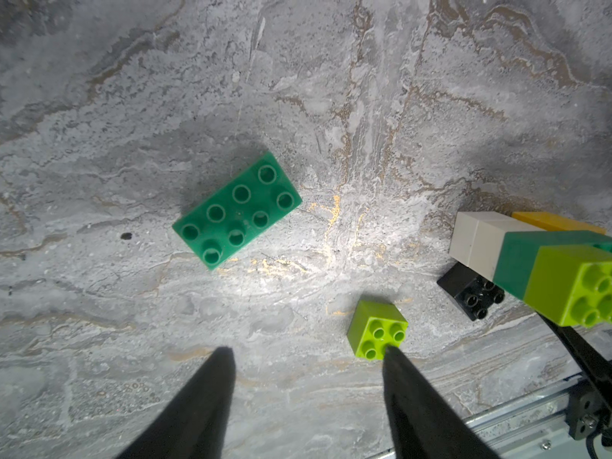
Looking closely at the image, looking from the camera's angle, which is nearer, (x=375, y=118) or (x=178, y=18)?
(x=178, y=18)

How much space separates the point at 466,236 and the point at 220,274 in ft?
0.552

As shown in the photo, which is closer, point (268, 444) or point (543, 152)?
point (543, 152)

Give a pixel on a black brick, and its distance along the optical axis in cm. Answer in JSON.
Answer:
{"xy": [471, 292], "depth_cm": 18.4}

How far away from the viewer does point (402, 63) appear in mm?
145

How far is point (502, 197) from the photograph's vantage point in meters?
0.187

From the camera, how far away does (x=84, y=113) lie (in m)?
0.127

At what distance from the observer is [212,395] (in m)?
0.080

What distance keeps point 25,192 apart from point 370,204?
0.626ft

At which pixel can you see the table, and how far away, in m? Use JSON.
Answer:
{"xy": [304, 100], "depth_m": 0.142}

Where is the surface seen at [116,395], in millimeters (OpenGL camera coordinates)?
(-129, -106, -182)

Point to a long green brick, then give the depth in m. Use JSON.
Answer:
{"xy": [237, 210], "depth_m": 0.137}

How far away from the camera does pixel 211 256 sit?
141mm

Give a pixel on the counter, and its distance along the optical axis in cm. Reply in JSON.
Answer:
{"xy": [106, 120], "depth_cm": 13.0}

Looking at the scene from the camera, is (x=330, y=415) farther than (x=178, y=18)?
Yes

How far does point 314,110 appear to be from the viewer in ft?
0.476

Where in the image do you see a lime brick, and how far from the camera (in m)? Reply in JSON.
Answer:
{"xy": [378, 329], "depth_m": 0.176}

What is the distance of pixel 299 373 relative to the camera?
205mm

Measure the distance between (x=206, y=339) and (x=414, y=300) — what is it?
0.156m

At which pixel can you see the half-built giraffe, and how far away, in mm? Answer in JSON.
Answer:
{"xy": [519, 258], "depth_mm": 142}

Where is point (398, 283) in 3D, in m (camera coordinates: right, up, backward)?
(0.070, -0.038, -0.195)

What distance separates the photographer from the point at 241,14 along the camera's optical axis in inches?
4.91

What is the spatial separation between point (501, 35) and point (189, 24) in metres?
0.177
